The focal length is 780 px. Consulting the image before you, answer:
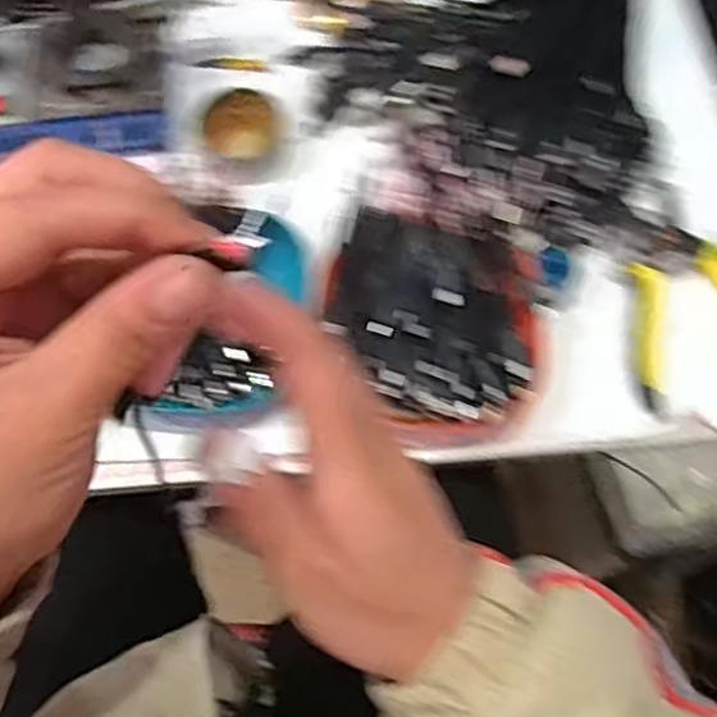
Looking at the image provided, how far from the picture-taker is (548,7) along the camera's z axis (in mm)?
580

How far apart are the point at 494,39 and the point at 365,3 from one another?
114mm

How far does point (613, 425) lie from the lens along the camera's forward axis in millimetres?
479

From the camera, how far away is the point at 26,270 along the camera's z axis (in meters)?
0.186

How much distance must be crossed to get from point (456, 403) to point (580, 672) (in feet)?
0.695

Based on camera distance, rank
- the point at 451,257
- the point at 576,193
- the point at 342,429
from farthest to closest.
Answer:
1. the point at 576,193
2. the point at 451,257
3. the point at 342,429

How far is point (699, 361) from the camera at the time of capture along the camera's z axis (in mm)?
484

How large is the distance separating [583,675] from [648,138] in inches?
16.53

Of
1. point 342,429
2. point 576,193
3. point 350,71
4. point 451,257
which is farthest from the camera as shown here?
point 350,71

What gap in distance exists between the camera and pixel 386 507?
0.250 metres

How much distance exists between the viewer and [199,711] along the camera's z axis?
1.172 feet

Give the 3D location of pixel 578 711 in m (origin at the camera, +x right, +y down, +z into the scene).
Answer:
(0.068, 0.109, 0.241)

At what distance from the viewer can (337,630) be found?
25.5 centimetres

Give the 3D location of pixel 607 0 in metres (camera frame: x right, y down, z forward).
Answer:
(0.189, -0.271, 0.593)

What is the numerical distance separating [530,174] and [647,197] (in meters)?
0.090

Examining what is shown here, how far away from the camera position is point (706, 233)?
0.524 metres

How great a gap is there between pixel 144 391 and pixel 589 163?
392 mm

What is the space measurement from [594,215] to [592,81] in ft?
0.367

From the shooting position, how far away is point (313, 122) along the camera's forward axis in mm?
563

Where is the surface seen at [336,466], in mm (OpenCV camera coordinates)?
(-7, 34, 249)

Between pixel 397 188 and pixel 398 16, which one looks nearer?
pixel 397 188

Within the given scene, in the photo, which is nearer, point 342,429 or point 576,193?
point 342,429

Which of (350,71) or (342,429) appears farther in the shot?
(350,71)
